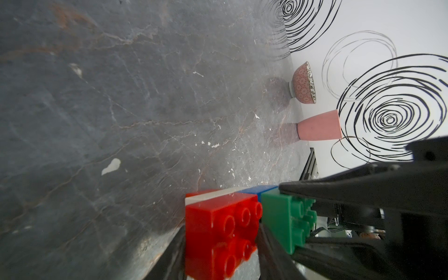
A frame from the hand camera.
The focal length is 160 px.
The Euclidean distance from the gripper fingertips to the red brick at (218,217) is 3 cm.
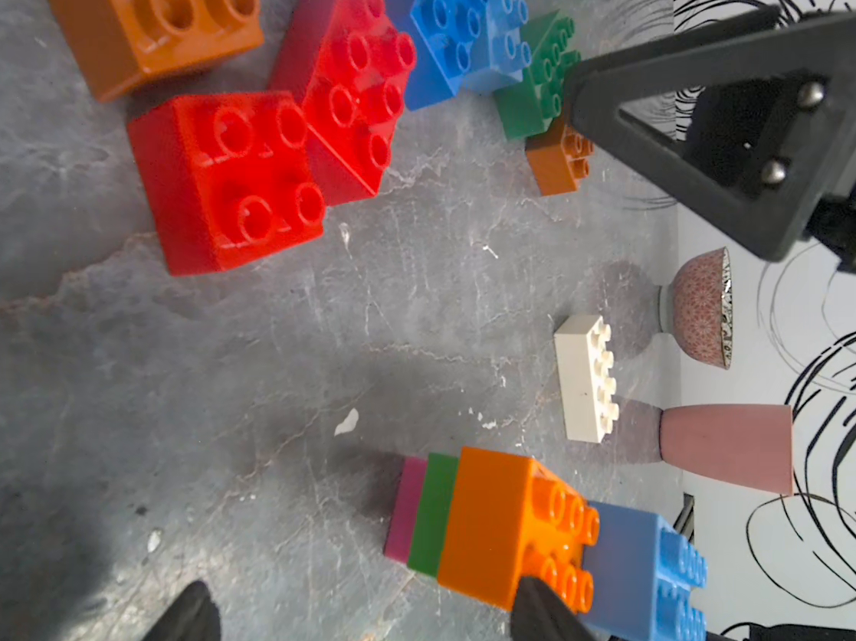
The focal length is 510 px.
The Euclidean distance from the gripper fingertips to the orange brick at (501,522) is 4 cm.
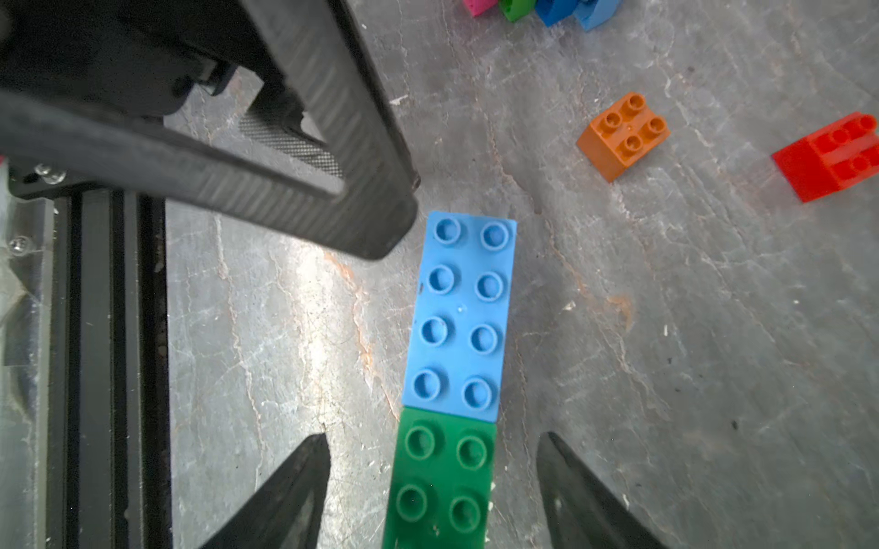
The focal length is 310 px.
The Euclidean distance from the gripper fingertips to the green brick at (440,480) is 1 cm.
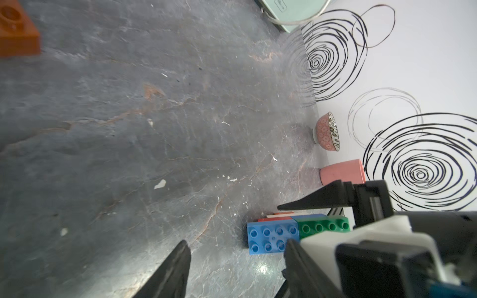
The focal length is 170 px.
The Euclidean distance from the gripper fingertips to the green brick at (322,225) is 15 cm.
